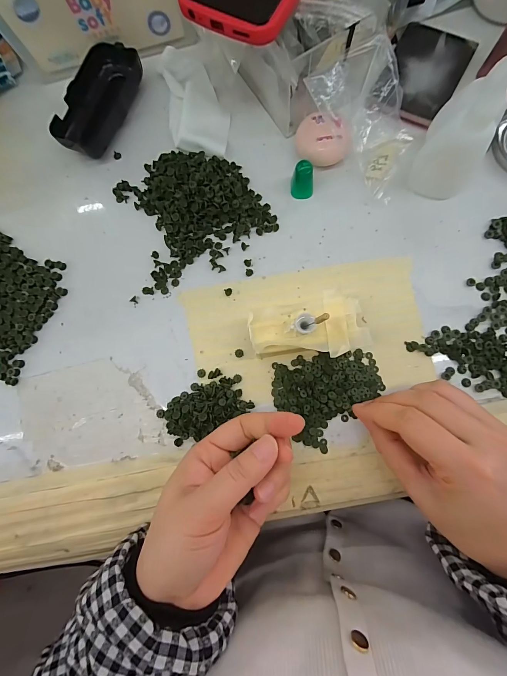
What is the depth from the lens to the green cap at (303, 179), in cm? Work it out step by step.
Opposite edges: (302, 159), (302, 199)
Actual size across the line of sight: about 3.5 cm
Apparent size = 199 - 159 = 40 px
Focal length: about 300 px
Depth = focal length * actual size / apparent size = 300 * 3.5 / 40 = 26.2 cm
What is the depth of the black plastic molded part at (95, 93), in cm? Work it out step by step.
Opposite edges: (121, 43), (70, 149)
Actual size across the line of sight: about 11.4 cm
Apparent size = sqrt((121 - 70)^2 + (149 - 43)^2) = 118 px
Depth = focal length * actual size / apparent size = 300 * 11.4 / 118 = 29.0 cm
